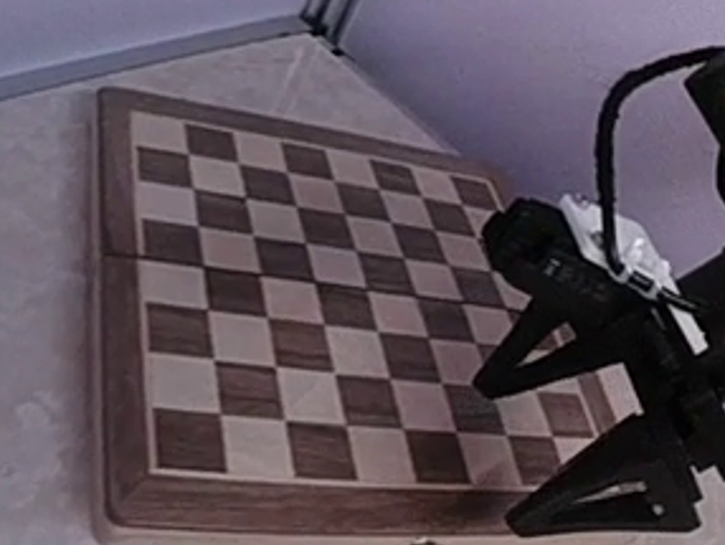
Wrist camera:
Q: Looking from the camera, how much further away is the point at <675, 21> than the point at <490, 338>? Answer in cm.
A: ~10.8 cm
Q: Quick check: how far is the point at <574, 148> from the point at <683, 105>? Answer in cm.
A: ~10.1 cm
Q: Can you see whether the point at <574, 148> or the point at <432, 346> is farther from the camera?
A: the point at <574, 148>
Q: What depth would a depth sensor at the camera report for the point at <683, 105>? Answer in cm.
A: ~62.7 cm
Q: Estimate the distance between the camera and the point at <566, 145>. Answer in cm.
A: ~69.9 cm
Q: How far does the camera sit from the point at <533, 95>? Answer in cm.
A: ~70.4 cm
